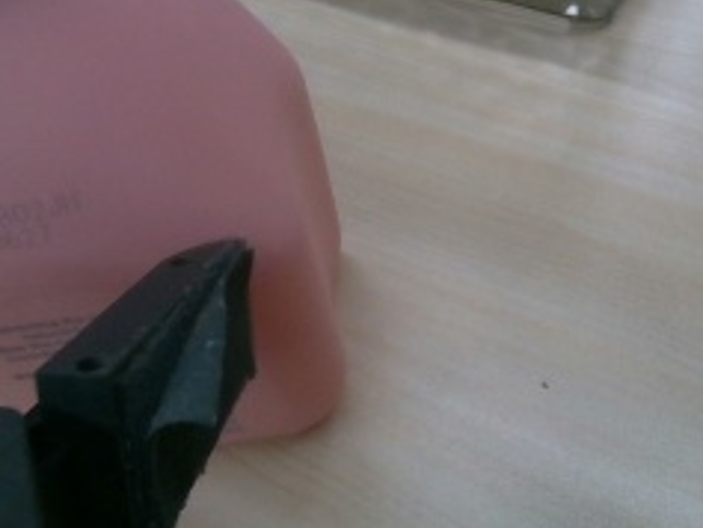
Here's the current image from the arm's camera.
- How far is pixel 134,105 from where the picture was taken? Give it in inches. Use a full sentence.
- The range from the camera to pixel 134,105 is 3.5 in.
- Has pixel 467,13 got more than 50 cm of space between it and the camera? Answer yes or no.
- No
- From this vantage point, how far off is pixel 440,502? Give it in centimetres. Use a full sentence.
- Relative to the camera, pixel 440,502 sits at a depth of 14.1 cm.
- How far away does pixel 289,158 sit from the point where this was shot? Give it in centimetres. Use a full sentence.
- The depth of pixel 289,158 is 11.4 cm.
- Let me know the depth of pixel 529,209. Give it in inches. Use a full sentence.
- The camera is separated from pixel 529,209 by 7.2 in.
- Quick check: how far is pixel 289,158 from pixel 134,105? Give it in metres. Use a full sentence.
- A straight line from pixel 289,158 to pixel 134,105 would be 0.031 m long.
